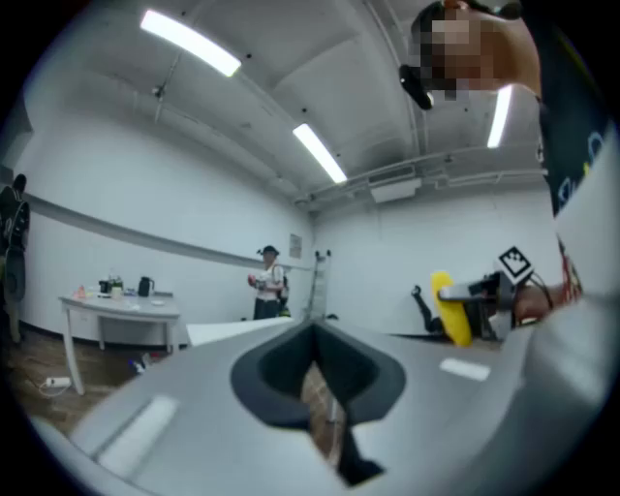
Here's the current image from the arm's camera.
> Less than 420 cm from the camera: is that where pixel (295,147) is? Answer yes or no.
Yes.
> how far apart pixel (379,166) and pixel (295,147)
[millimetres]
1700
